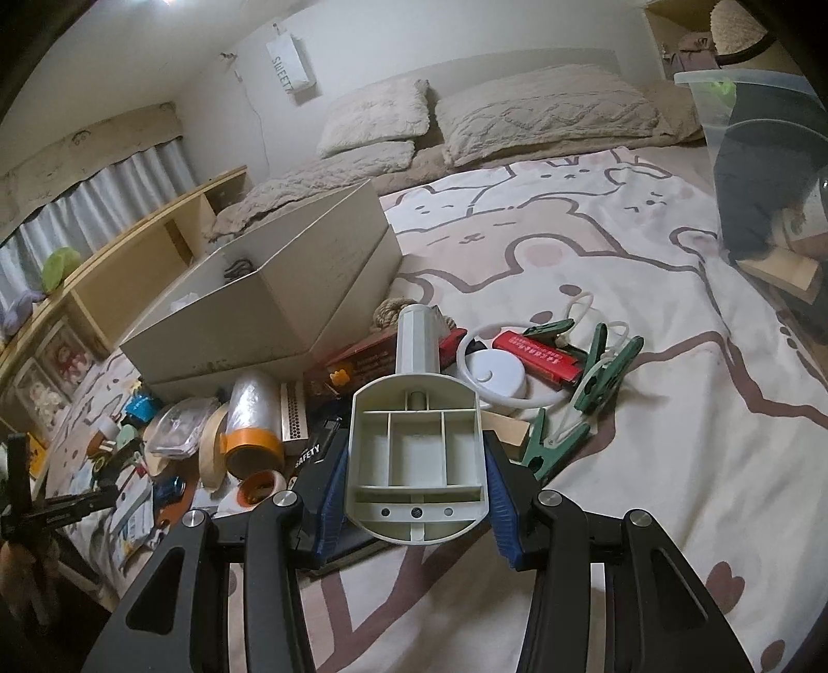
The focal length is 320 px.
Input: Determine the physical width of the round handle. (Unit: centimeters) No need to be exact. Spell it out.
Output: five centimetres
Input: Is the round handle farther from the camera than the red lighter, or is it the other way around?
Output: the red lighter
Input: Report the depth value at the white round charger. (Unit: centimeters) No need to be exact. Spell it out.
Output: twenty centimetres
